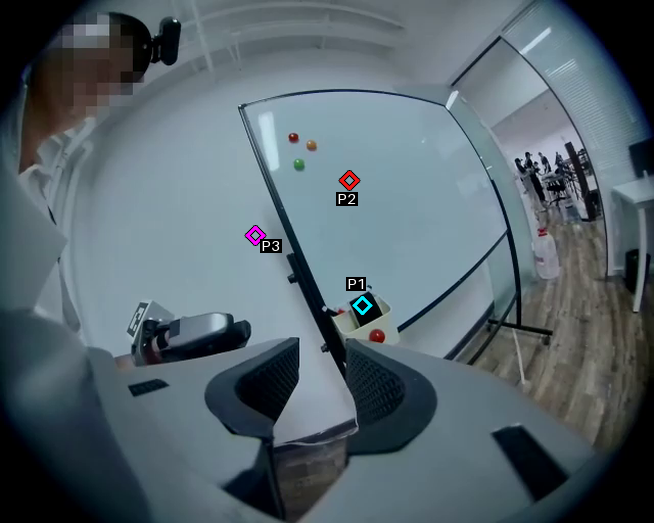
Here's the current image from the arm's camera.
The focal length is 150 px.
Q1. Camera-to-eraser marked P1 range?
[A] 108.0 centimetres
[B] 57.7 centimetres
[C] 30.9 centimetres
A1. C

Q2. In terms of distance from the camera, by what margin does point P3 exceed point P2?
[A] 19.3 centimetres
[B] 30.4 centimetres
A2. B

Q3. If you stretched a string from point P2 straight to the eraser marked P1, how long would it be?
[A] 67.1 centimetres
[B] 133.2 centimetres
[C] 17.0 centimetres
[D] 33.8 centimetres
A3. D

